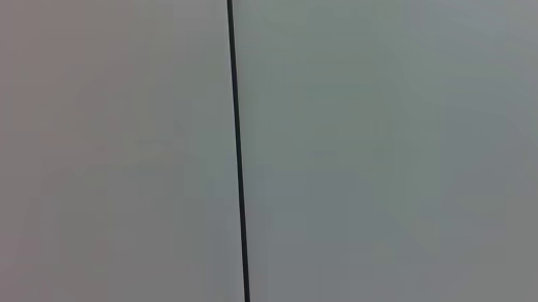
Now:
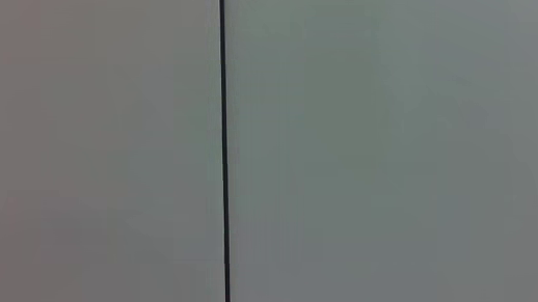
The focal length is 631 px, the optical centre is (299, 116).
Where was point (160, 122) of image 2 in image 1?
[178, 233]
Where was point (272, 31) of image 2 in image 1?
[291, 130]
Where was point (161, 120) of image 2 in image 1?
[179, 230]
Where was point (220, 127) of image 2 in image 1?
[241, 233]
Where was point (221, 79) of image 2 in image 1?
[240, 182]
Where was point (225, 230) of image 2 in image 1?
out of view
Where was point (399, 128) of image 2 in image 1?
[429, 224]
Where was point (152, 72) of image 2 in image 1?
[168, 179]
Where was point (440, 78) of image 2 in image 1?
[470, 169]
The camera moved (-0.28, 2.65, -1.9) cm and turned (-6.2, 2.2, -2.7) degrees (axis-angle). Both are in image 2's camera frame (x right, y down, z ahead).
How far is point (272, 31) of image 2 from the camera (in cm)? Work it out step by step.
Same point in image 1: (291, 130)
Lens distortion: small
Corrected for the turn = (291, 130) rotated by (6.2, -2.2, 2.7) degrees = (268, 61)
Parallax in y = 61 - 31 = 30 px
Pixels from centre = 61 - 116 = -55 px
Depth = (focal length * move down - pixels from centre * move ahead) / parallax = (631 * 2.65 - (-55) * (-1.9)) / 30 = (1672.15 - 104.5) / 30 = 1567.65 / 30 = 52.3 cm
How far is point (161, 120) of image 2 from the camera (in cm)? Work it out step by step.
Same point in image 1: (179, 230)
Lens distortion: small
Corrected for the turn = (179, 230) rotated by (6.2, -2.2, 2.7) degrees = (152, 155)
Parallax in y = 155 - 120 = 35 px
Pixels from centre = 155 - 116 = 39 px
Depth = (focal length * move down - pixels from centre * move ahead) / parallax = (631 * 2.65 - 39 * (-1.9)) / 35 = (1672.15 - (-74.1)) / 35 = 1746.25 / 35 = 49.9 cm
